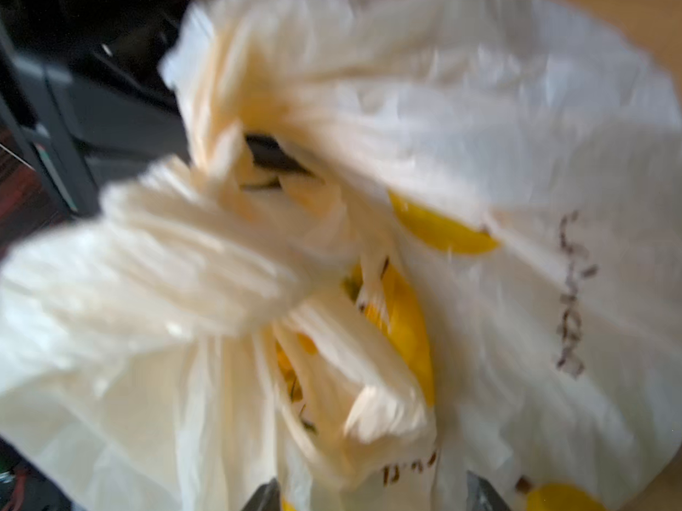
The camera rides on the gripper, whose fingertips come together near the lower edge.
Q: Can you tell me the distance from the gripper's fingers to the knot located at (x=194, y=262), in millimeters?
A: about 70 millimeters
